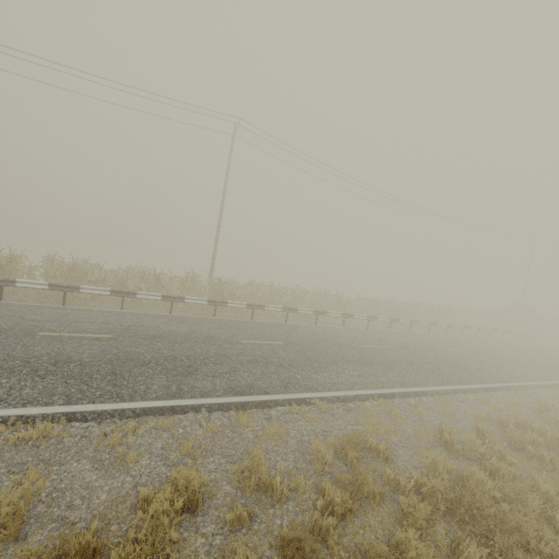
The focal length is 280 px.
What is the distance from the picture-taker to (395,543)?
3.72 meters

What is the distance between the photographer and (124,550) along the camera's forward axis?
10.2 feet

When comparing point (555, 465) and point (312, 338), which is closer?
point (555, 465)

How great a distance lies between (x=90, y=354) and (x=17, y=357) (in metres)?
1.36

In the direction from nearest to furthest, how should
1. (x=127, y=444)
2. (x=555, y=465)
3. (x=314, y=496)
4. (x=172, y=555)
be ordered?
(x=172, y=555) < (x=314, y=496) < (x=127, y=444) < (x=555, y=465)

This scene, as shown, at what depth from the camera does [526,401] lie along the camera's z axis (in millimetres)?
10422

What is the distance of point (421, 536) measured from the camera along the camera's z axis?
13.4ft

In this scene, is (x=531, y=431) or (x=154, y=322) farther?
(x=154, y=322)

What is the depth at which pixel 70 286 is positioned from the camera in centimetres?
1097

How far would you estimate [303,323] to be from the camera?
1645 centimetres

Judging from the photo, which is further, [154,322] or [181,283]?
[181,283]

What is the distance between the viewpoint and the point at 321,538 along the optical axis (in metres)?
3.73

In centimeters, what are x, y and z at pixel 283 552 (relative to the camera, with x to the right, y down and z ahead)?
(5, 338, 346)

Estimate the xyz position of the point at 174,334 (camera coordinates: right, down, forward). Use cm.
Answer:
(-362, 191, 960)

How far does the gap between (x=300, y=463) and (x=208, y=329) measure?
6.85 meters

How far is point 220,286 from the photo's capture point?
15953 mm

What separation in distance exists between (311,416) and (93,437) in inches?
169

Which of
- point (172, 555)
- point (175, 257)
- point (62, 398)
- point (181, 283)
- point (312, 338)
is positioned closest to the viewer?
point (172, 555)

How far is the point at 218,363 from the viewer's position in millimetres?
8016

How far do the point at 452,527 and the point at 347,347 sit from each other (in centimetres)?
784

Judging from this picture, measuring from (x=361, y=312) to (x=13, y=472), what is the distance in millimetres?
20645

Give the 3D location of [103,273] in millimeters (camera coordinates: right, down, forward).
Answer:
(-8693, -280, 13805)
